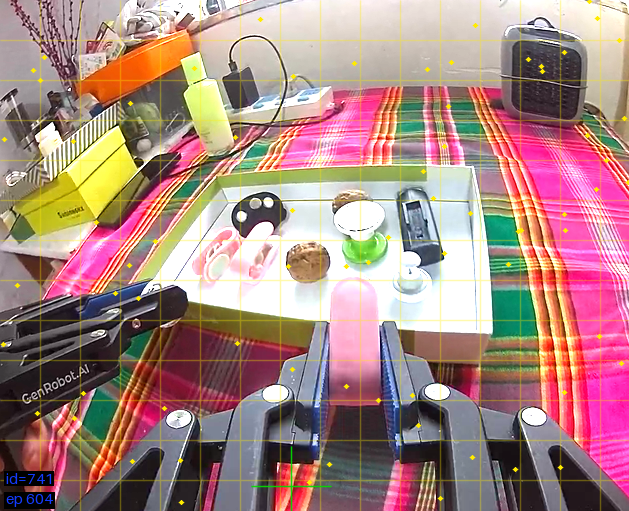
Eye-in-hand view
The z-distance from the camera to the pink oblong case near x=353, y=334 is 10.6 centimetres.
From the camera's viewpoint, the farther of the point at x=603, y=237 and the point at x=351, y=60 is the point at x=351, y=60.
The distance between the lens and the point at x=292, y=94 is 48.0 centimetres.
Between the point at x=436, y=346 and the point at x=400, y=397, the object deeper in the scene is the point at x=436, y=346.
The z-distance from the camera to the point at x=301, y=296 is 21.7 centimetres.
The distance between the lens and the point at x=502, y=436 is 5.9 centimetres.
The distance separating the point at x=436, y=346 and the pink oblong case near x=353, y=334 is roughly 6.3 centimetres.
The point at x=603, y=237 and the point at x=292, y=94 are 47.9 centimetres apart.
